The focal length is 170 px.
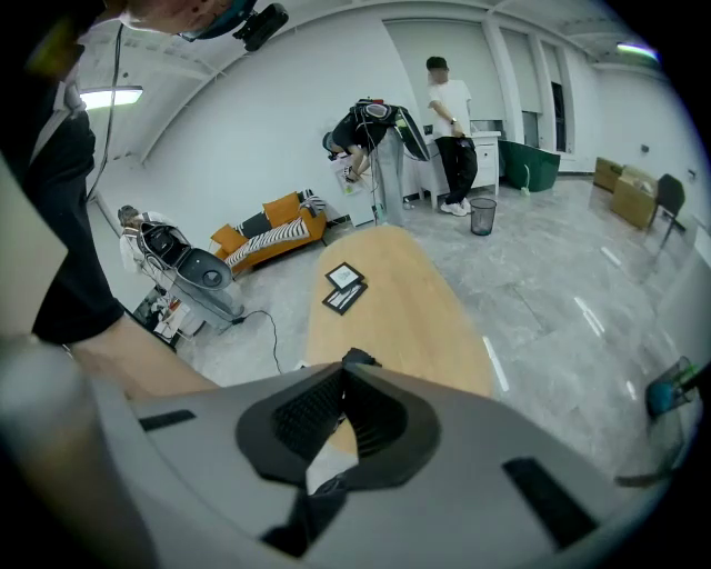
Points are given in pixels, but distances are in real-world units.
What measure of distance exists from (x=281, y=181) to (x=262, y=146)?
1.679 feet

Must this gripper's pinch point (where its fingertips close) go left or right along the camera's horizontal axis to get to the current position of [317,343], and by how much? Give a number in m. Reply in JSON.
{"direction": "left", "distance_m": 0.094}

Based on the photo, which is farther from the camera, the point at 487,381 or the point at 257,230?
the point at 257,230

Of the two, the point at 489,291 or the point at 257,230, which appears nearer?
the point at 489,291

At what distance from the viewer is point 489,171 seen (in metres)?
1.374

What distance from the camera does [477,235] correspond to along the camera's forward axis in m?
1.194

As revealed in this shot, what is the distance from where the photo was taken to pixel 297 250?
2160 mm

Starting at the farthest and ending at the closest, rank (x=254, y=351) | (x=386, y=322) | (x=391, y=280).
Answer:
(x=254, y=351) → (x=391, y=280) → (x=386, y=322)

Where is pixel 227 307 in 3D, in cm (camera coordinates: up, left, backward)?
(-22.3, 123.5, -148.3)

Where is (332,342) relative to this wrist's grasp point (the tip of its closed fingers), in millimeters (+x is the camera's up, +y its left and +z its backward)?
(-123, 43, -390)

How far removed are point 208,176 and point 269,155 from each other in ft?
3.199

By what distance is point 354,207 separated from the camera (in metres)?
1.903

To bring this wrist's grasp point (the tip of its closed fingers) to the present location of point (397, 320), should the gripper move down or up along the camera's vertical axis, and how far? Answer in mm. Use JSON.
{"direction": "down", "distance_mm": 50}

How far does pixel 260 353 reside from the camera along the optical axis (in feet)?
3.745

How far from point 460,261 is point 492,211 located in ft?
1.721

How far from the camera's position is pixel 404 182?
1945 millimetres

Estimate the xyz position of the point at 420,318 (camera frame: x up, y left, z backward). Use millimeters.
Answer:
(-94, -202, -448)

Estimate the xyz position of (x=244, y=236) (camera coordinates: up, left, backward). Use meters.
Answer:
(0.749, 1.582, -2.270)

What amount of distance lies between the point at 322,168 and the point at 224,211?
5.110 feet

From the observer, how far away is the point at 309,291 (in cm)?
145.0

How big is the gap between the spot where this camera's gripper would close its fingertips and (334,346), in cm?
40.3

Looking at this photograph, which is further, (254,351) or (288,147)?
(288,147)

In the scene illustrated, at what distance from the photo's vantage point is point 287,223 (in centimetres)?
198.8

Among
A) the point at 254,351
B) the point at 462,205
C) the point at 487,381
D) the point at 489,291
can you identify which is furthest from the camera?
the point at 462,205

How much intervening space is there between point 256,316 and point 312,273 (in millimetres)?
689

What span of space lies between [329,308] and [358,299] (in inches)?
4.35

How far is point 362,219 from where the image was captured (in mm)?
2006
